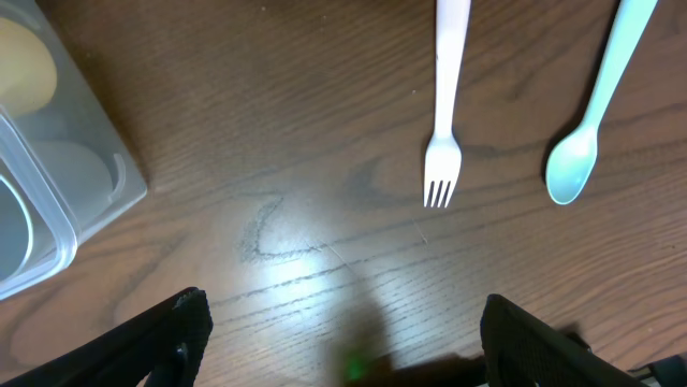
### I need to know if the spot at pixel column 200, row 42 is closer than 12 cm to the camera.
no

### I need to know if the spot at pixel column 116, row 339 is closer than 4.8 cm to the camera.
no

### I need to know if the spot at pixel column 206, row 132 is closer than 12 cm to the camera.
no

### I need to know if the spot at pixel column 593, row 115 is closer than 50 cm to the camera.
yes

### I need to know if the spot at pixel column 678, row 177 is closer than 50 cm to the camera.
yes

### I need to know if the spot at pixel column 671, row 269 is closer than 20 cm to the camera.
no

